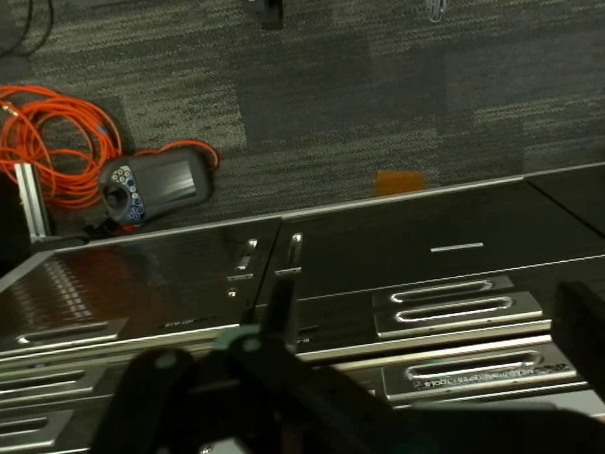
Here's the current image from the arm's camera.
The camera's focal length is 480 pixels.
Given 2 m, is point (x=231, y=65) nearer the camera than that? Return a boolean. true
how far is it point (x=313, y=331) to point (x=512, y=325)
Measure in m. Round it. 0.26 m or so.
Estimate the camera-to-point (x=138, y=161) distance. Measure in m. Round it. Estimated at 1.25 m.
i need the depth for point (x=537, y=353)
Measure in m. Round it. Around 0.52 m.
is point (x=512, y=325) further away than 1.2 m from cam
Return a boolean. false
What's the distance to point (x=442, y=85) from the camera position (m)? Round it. Maybe 1.19 m.
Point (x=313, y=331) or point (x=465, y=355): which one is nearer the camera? Point (x=465, y=355) is in front.
